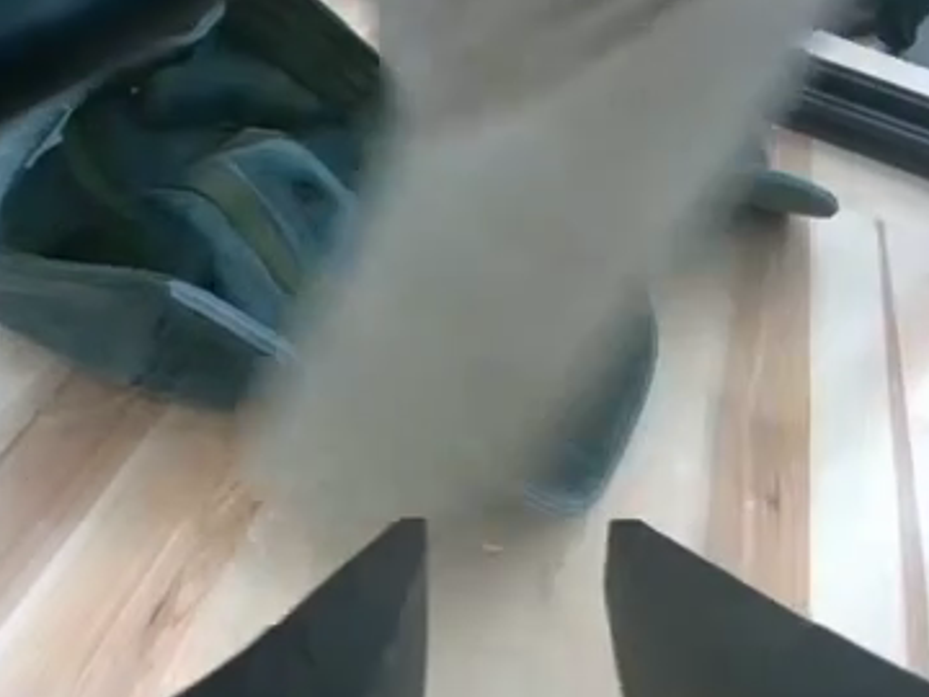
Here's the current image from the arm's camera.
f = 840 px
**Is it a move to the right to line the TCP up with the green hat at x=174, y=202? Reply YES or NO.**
NO

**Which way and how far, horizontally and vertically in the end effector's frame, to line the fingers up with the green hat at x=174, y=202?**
10.4 cm to the left / 2.7 cm up

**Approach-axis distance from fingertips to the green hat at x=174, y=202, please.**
~19.7 cm

